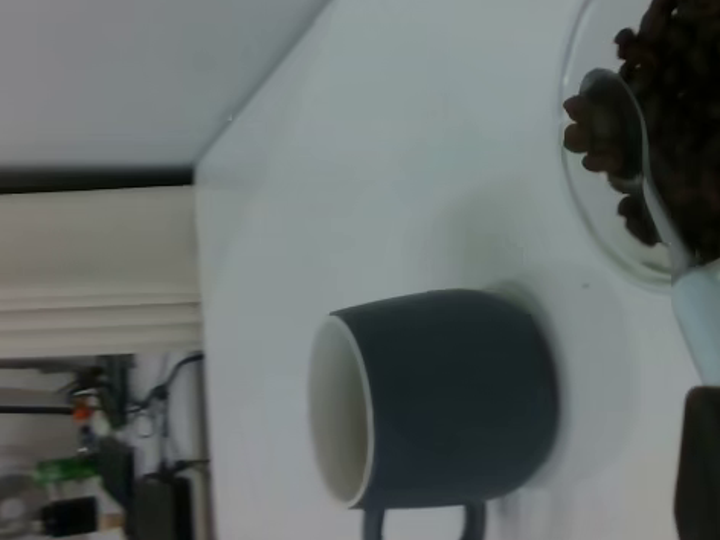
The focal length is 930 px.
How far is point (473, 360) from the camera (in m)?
0.37
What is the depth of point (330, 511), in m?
0.64
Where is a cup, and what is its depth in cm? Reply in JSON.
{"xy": [435, 395], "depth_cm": 36.1}
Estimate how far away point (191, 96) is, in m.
0.78
